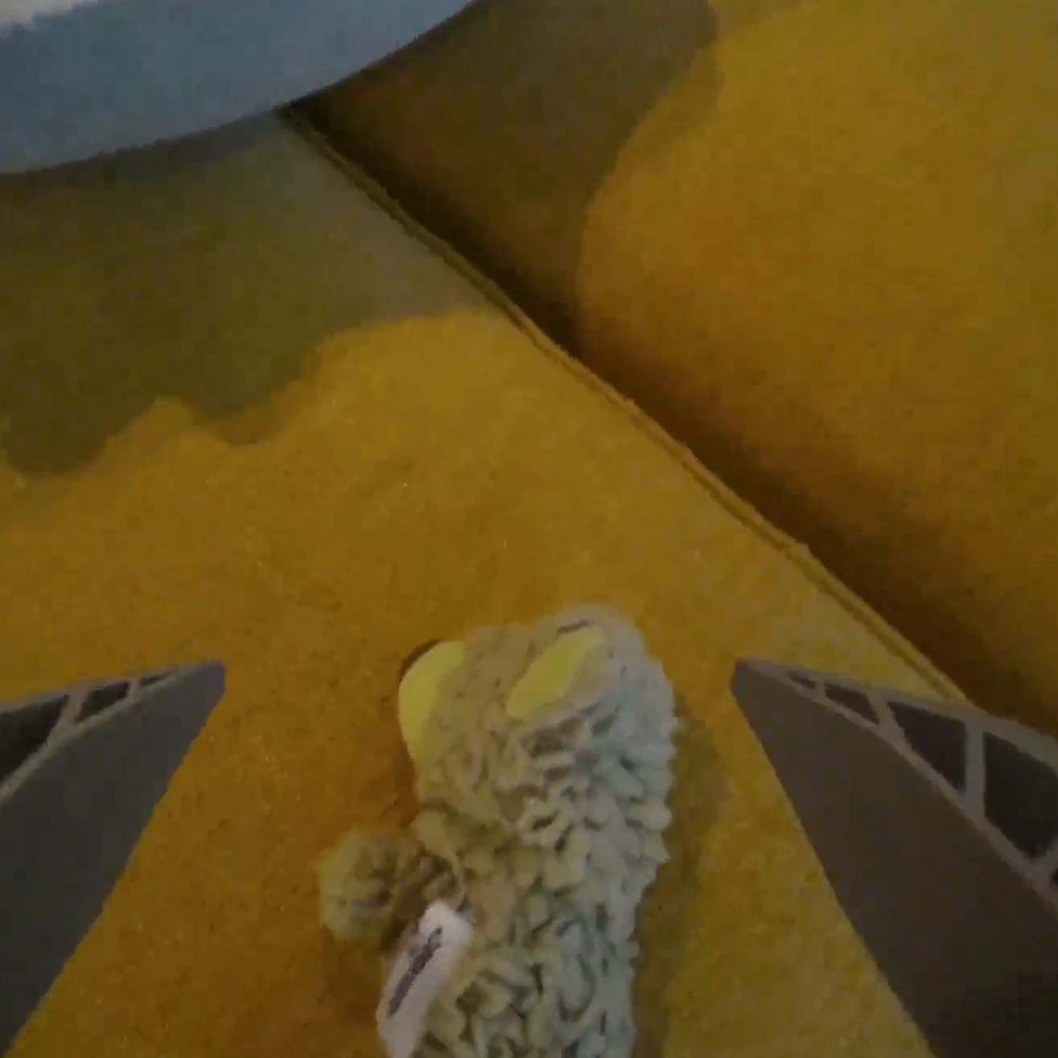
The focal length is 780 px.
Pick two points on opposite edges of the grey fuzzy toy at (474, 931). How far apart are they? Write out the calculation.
Actual span ≈ 6.2 cm
Endpoints: (321, 920), (639, 944)
Span in pixels = √((639 − 321)² + (944 − 920)²) = 319 px
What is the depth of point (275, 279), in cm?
27.3
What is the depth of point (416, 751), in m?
0.155
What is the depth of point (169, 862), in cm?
17.8
